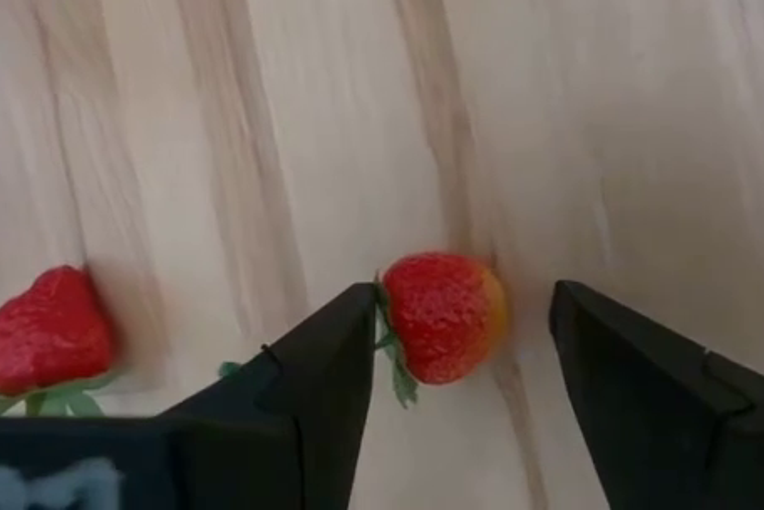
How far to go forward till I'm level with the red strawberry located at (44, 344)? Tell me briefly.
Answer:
2.2 cm along the approach axis.
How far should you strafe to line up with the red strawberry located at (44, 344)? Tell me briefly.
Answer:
That's 10.7 cm left.
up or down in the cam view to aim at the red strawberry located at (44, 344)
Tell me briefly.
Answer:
Head down to aim at the red strawberry located at (44, 344).
